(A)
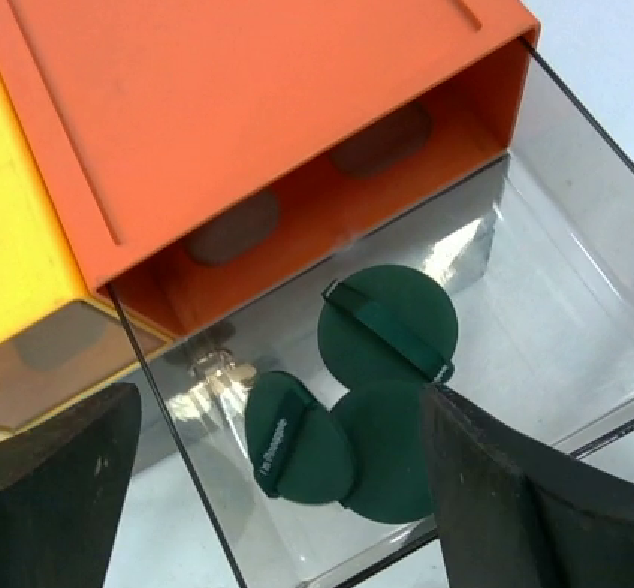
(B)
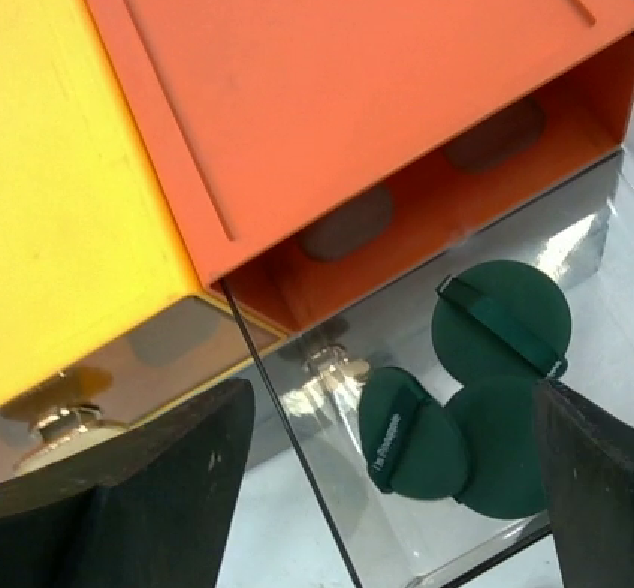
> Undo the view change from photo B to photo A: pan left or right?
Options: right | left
left
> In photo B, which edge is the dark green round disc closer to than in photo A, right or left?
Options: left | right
right
